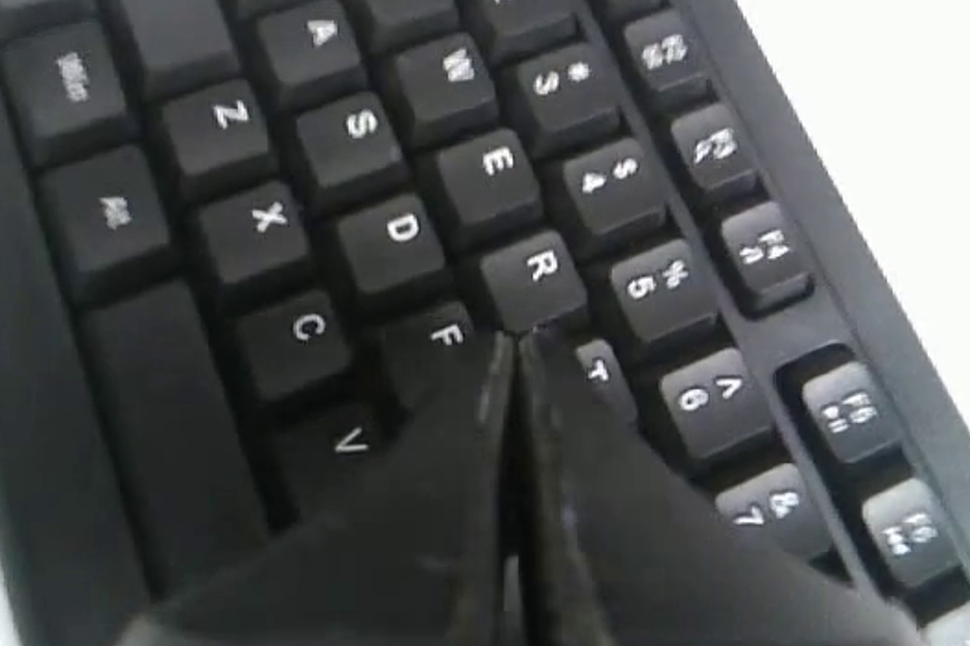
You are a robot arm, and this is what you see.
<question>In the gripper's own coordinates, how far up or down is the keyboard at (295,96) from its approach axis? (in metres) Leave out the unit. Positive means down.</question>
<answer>-0.035</answer>
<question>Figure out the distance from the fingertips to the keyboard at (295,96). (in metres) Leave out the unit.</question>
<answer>0.069</answer>
